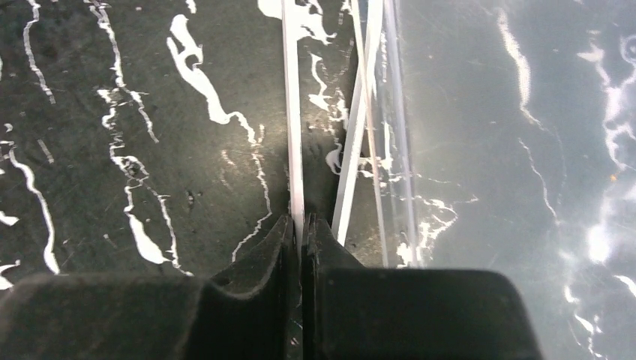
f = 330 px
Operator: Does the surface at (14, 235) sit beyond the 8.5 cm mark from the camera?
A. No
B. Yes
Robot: B. Yes
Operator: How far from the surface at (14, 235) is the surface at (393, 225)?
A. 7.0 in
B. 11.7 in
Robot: A. 7.0 in
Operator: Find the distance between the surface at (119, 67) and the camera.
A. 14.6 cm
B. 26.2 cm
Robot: A. 14.6 cm
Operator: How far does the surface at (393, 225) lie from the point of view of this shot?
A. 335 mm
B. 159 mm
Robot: B. 159 mm
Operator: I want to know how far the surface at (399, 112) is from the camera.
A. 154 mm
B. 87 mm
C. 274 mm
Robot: A. 154 mm
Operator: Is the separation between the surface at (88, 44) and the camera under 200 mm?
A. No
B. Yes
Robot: B. Yes
